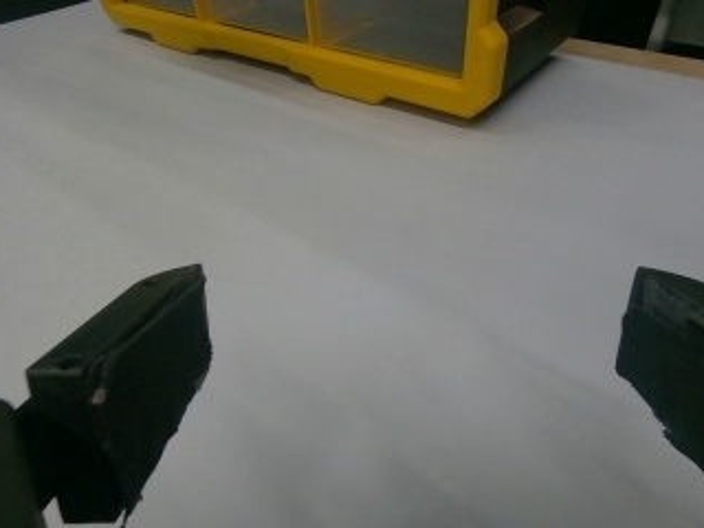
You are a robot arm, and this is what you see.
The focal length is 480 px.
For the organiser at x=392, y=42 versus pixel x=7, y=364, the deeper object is the organiser at x=392, y=42.
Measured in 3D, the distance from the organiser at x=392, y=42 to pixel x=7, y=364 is 25.5 centimetres.
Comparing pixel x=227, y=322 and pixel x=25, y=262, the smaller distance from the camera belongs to pixel x=227, y=322.
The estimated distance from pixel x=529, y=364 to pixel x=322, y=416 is 7.1 centimetres.
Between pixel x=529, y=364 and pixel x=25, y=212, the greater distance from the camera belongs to pixel x=25, y=212.
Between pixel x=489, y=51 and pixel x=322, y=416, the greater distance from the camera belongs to pixel x=489, y=51.
